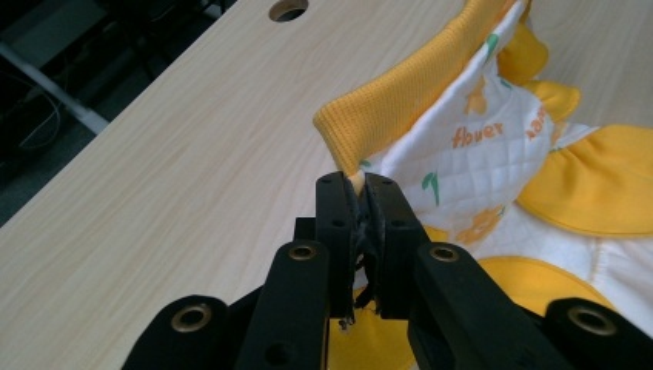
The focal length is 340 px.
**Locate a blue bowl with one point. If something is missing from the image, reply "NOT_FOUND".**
NOT_FOUND

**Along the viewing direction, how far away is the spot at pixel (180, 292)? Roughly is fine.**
10 in

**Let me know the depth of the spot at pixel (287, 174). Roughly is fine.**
11 in

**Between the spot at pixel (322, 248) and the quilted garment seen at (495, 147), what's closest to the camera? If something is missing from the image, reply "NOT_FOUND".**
The spot at pixel (322, 248)

